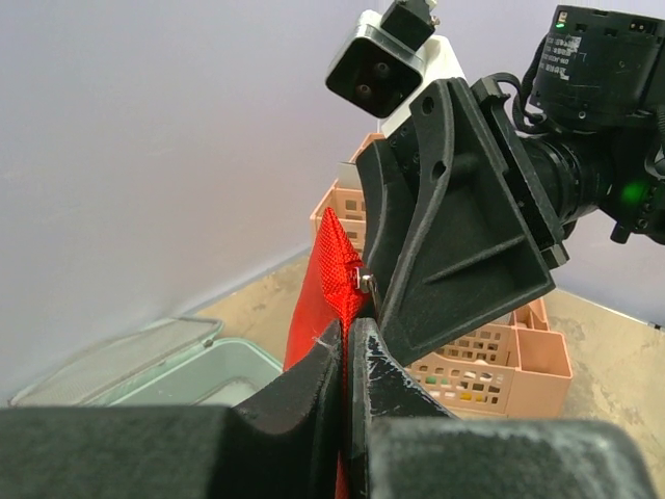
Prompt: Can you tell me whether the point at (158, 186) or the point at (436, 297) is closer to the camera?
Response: the point at (436, 297)

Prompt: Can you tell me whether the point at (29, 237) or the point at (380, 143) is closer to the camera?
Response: the point at (380, 143)

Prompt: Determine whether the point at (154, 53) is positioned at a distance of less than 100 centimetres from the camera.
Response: yes

